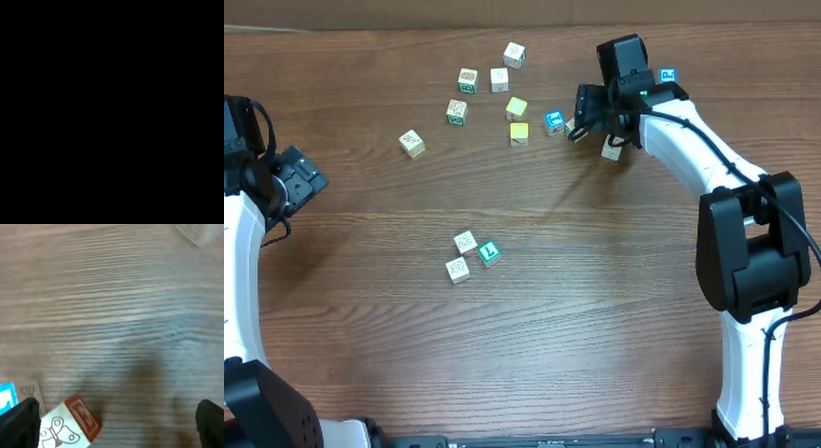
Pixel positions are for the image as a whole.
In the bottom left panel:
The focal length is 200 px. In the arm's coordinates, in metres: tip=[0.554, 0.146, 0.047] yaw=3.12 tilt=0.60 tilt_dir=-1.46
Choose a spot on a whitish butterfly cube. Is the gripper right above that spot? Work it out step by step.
Whitish butterfly cube: pixel (70, 424)
Where the gripper would land: (129, 394)
Offset right in the picture: about -0.034 m
Offset up in the picture: about -0.015 m
Picture right, in the arm's axes = (cos(yaw), sin(yaw)) = (cos(3.12), sin(3.12)) = (-1.000, 0.022)
Picture up, in the arm's axes = (-sin(yaw), cos(yaw)) = (-0.022, -1.000)
Move = offset right * picture right + offset up * picture up = -0.034 * (-1.000, 0.022) + (-0.015) * (-0.022, -1.000) = (0.034, 0.014) m
Goal = tip + move = (0.554, 0.146) + (0.034, 0.014) = (0.588, 0.160) m
Length of the move = sqrt(0.034^2 + 0.014^2) = 0.037 m
Lined up (within 0.02 m)? 0.037 >= 0.02, so no
